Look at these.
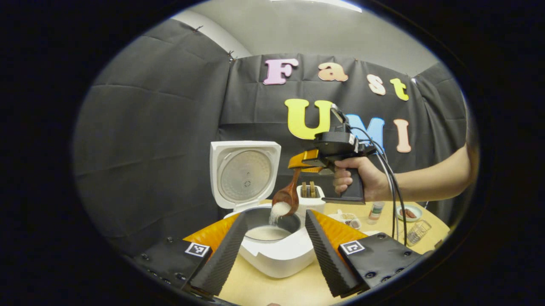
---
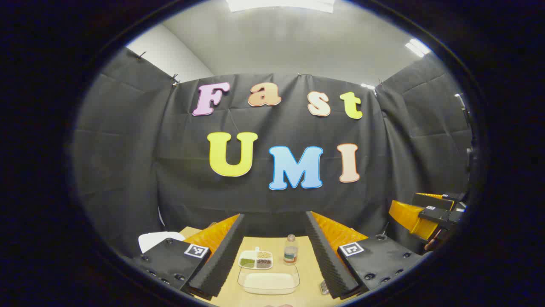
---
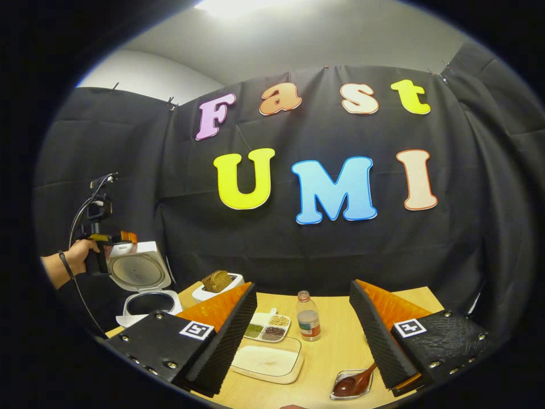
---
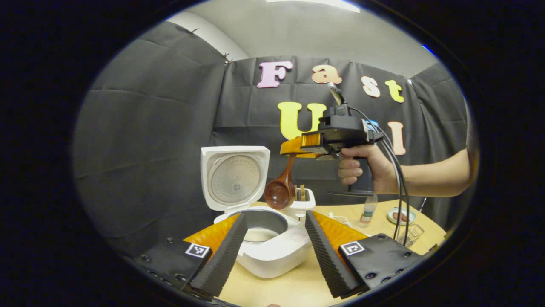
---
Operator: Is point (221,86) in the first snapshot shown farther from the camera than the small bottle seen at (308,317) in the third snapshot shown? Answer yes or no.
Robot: Yes.
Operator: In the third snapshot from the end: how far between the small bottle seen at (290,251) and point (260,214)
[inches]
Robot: 17.0 inches.
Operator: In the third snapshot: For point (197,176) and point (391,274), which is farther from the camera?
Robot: Point (197,176).
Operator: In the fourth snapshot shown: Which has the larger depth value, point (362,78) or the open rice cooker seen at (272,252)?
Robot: Point (362,78).
